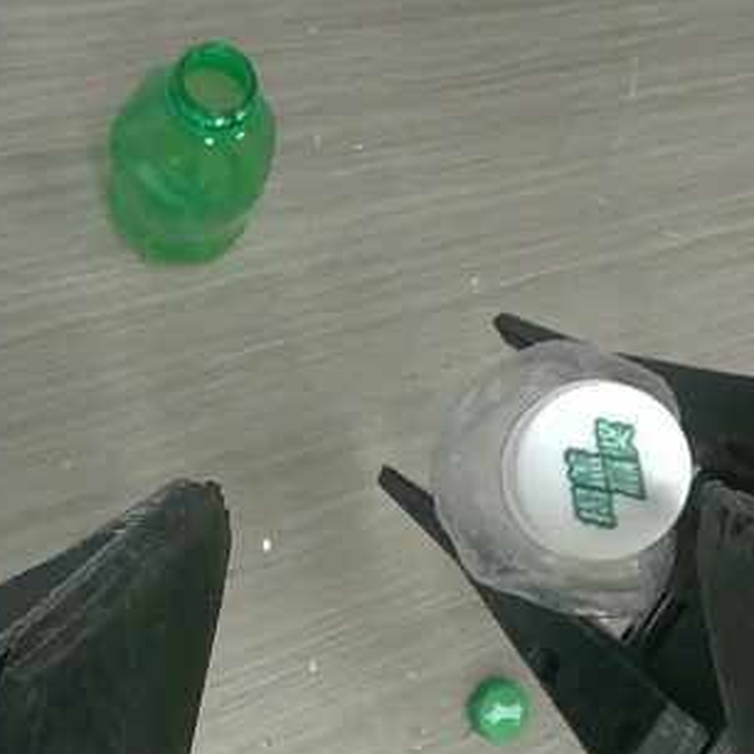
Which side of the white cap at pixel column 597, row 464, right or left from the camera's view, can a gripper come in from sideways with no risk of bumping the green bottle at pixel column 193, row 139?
Right

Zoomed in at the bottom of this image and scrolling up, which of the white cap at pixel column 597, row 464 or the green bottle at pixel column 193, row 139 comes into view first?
The white cap

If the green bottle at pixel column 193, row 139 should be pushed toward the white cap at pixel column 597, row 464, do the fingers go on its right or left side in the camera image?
Left

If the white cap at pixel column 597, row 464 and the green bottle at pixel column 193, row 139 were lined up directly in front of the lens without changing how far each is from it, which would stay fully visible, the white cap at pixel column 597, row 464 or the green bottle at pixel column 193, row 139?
The white cap

